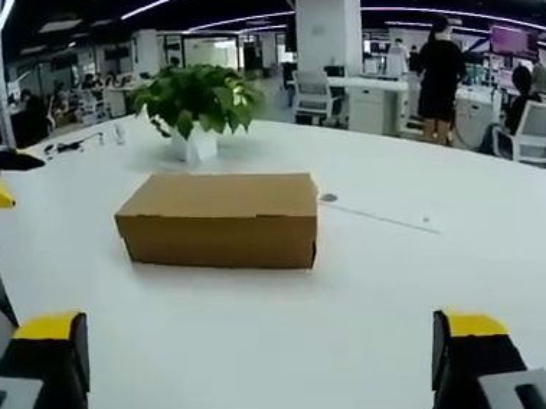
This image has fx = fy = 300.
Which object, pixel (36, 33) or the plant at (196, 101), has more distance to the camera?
Pixel (36, 33)
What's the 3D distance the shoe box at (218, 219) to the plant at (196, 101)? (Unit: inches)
19.2 in
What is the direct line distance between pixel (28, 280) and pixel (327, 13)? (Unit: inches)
233.9 in
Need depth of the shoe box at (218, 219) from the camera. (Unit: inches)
16.1 in
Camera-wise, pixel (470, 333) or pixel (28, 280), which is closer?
Pixel (470, 333)
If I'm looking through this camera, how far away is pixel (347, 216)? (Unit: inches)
22.6 in
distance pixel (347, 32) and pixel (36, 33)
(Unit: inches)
256.3 in
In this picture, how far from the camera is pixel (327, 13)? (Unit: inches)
189.1 in
